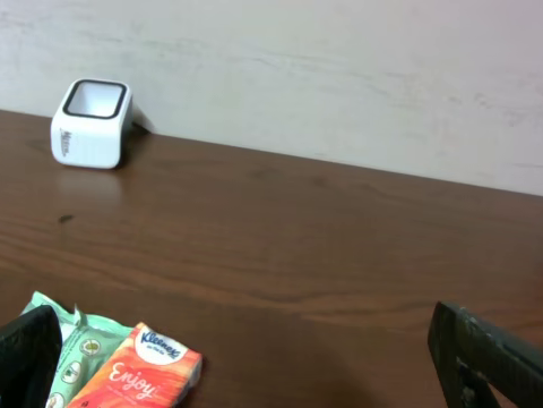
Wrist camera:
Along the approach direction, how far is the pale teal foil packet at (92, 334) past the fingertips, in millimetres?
~108 mm
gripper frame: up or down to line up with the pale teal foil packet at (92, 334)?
Down
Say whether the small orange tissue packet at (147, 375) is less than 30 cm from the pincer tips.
Yes
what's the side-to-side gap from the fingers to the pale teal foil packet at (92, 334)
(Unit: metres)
Left by 0.096 m
